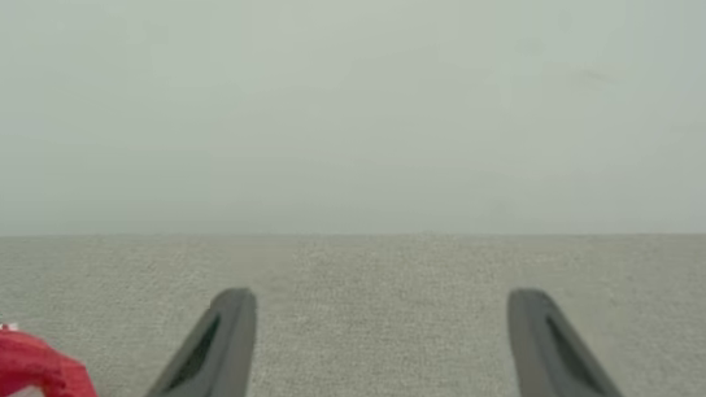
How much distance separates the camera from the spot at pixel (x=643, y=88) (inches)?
approximately 22.8 in
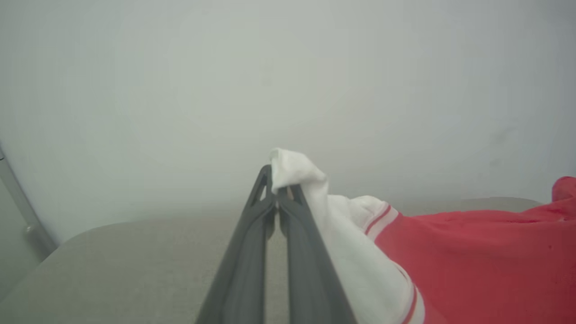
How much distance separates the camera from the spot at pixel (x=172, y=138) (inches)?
approximately 21.6 in
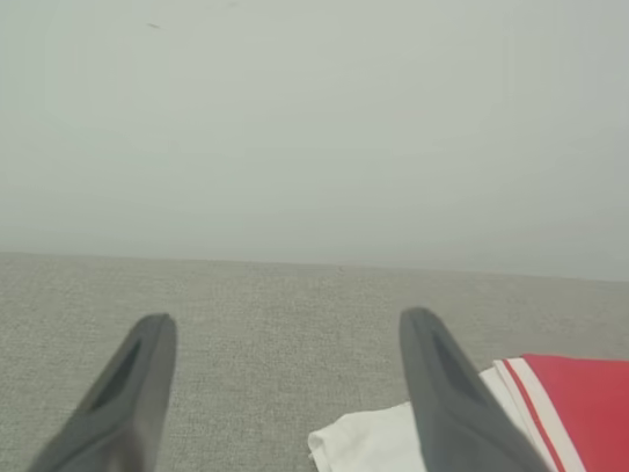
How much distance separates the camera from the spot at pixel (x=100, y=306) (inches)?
approximately 15.1 in
